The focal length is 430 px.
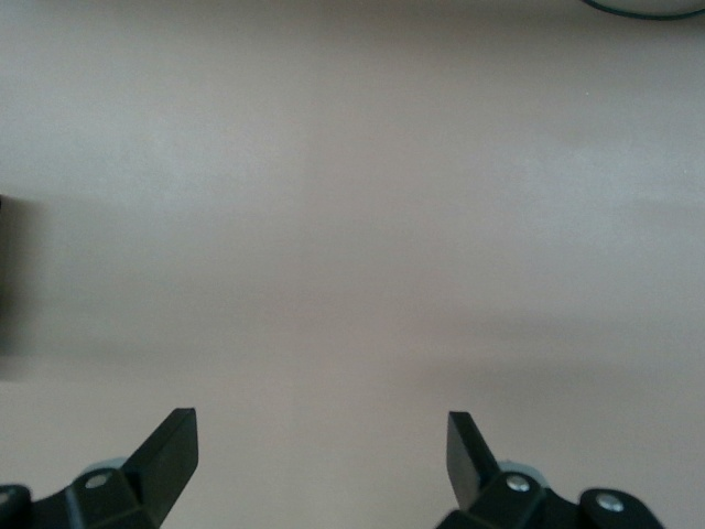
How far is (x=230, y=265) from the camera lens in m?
0.569

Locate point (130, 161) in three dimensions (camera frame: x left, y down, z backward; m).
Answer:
(0.295, -0.138, -0.556)

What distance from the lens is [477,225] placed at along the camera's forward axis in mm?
567

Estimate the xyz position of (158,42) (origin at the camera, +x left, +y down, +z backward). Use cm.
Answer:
(25.3, -28.7, -54.2)

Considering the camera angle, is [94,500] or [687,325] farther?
[687,325]

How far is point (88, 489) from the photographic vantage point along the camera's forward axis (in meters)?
0.102

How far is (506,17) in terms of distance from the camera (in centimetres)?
54.3

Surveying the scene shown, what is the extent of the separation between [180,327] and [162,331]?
25 mm

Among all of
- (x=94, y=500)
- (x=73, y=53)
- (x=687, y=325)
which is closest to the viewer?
(x=94, y=500)

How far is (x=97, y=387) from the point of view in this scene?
1.912 feet

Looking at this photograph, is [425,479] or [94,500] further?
[425,479]

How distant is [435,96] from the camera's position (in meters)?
0.551

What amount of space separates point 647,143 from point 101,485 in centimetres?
67.4

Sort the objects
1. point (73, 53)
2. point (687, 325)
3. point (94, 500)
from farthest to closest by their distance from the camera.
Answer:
point (687, 325) > point (73, 53) > point (94, 500)

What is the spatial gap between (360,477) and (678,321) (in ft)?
1.600

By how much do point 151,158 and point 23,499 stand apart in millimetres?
526

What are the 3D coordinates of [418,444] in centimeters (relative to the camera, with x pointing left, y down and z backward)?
(-8.7, 24.7, -58.8)

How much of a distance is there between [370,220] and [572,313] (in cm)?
30.2

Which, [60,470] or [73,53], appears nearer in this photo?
[73,53]

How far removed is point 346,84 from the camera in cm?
54.9

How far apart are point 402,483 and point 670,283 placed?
45.8 centimetres

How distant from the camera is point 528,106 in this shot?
55.3cm

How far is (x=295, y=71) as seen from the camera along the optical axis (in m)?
0.547
